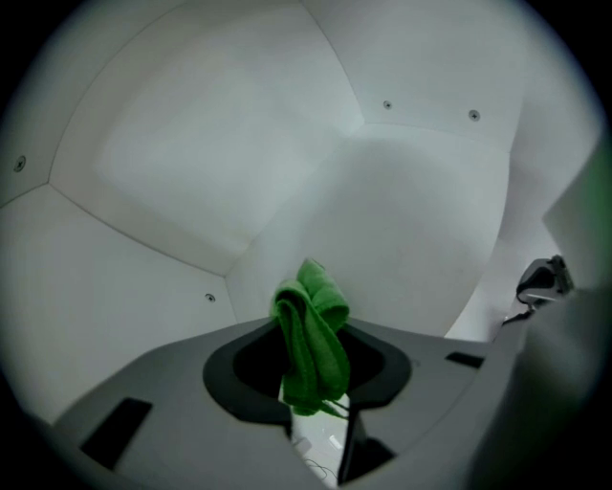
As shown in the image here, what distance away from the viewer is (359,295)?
0.124m

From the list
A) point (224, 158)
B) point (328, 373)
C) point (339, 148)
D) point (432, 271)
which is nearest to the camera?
point (328, 373)

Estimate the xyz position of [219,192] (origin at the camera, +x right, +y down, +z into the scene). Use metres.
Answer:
(-0.115, -0.069, 0.169)

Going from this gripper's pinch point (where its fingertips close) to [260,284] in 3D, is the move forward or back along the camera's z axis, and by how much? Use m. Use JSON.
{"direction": "forward", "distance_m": 0.081}

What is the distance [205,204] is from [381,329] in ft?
0.732

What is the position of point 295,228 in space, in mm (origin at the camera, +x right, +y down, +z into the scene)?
(-16, -23, 201)

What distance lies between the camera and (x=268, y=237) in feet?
0.728

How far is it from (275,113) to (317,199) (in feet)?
0.433

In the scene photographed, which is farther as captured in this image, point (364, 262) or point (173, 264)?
point (173, 264)

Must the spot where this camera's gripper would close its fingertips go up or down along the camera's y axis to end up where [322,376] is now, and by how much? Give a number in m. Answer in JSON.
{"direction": "down", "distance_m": 0.021}

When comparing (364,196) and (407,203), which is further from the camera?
(364,196)

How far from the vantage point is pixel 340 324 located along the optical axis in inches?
2.96

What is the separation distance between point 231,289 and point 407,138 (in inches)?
14.29

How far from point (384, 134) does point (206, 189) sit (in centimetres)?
27.7

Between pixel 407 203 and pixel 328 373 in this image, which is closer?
pixel 328 373

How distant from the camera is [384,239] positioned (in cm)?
13.1

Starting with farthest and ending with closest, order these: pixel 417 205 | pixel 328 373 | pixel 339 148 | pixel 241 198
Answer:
pixel 339 148 → pixel 241 198 → pixel 417 205 → pixel 328 373

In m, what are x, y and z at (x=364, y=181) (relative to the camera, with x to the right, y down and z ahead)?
(0.076, -0.082, 0.171)

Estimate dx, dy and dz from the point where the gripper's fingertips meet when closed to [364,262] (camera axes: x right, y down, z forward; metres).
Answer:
(0.049, -0.036, 0.023)

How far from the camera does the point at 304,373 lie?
6.6cm

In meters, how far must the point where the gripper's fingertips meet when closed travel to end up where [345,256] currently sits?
0.063

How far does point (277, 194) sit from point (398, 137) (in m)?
0.211

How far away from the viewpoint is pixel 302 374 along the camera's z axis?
0.066 m

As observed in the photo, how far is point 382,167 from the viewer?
0.165 m

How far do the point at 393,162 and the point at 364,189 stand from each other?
6.0cm

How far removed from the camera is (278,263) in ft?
0.623

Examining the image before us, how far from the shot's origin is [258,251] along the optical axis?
22.2 centimetres
